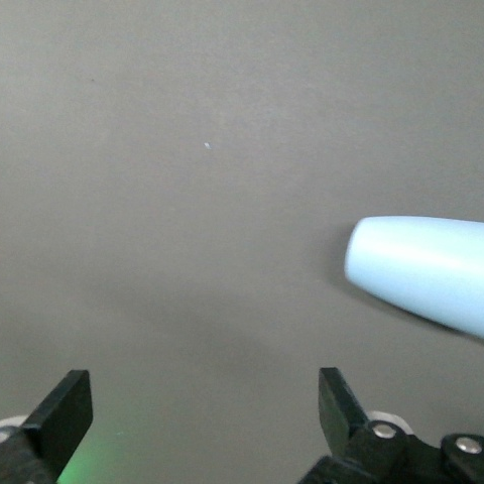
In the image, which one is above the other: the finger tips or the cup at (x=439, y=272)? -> the cup at (x=439, y=272)
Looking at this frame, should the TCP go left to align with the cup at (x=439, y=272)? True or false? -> false
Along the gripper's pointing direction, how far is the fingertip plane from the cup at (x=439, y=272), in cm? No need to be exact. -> 9 cm
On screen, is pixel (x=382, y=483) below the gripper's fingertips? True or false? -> true
